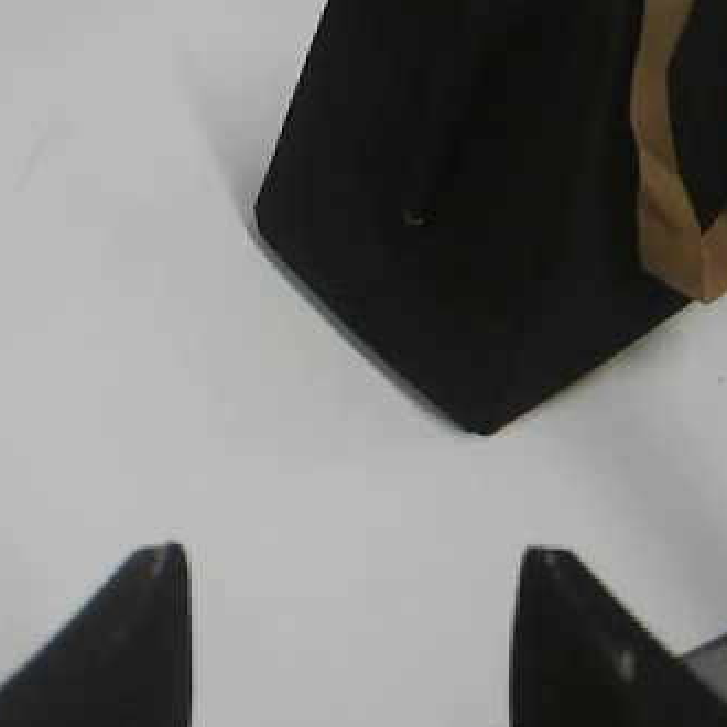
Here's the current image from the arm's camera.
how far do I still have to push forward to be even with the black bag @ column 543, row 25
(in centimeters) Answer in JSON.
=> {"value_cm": 25.5}
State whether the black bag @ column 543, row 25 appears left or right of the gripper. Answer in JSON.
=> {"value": "right"}
